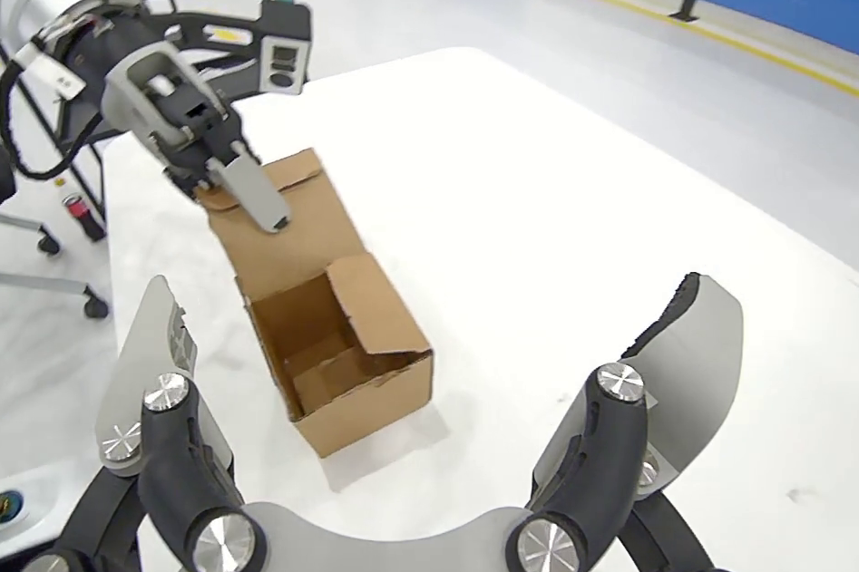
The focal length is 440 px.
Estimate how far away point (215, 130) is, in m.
0.242
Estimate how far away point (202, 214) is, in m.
0.472
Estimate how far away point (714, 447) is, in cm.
27.1
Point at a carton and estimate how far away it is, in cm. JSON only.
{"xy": [351, 363], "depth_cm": 32.6}
